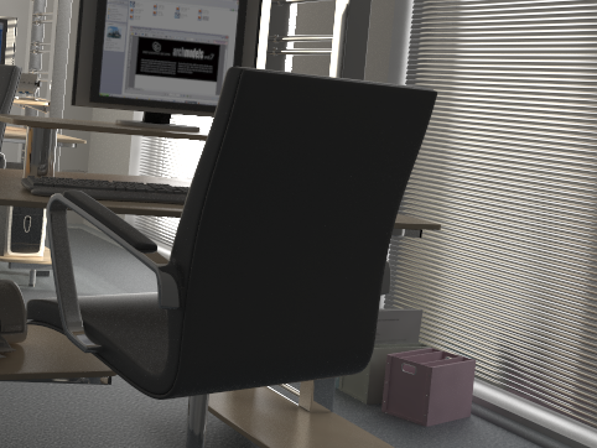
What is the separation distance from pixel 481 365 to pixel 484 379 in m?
0.05

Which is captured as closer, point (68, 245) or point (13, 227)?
point (68, 245)

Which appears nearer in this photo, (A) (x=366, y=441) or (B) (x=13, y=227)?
(A) (x=366, y=441)

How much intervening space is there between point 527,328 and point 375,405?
1.86 ft

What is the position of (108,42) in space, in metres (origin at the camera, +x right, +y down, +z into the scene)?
(-0.53, -0.50, 3.00)

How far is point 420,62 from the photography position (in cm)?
428

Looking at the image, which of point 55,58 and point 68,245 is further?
point 55,58

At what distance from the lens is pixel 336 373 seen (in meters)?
2.19

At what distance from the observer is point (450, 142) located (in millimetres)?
4111

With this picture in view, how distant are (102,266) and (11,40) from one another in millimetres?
1345

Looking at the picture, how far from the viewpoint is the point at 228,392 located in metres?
3.23

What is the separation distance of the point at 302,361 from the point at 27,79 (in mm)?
3795

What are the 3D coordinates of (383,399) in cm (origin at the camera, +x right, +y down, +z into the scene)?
(28, 58, 372)

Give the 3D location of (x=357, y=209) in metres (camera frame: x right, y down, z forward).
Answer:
(0.11, -0.03, 2.09)

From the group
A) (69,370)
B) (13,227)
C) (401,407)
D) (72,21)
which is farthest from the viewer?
(72,21)

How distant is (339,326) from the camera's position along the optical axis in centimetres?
215

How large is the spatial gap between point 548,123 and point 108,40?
59.5 inches

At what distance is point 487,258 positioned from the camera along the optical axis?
3.91m

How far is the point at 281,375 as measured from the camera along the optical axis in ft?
6.82

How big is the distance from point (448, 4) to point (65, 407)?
2039 mm

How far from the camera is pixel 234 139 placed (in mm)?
1816

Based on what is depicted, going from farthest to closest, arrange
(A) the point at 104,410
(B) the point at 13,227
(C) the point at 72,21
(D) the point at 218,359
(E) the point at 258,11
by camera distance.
(C) the point at 72,21 > (B) the point at 13,227 > (A) the point at 104,410 > (E) the point at 258,11 > (D) the point at 218,359

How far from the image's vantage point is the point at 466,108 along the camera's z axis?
403cm
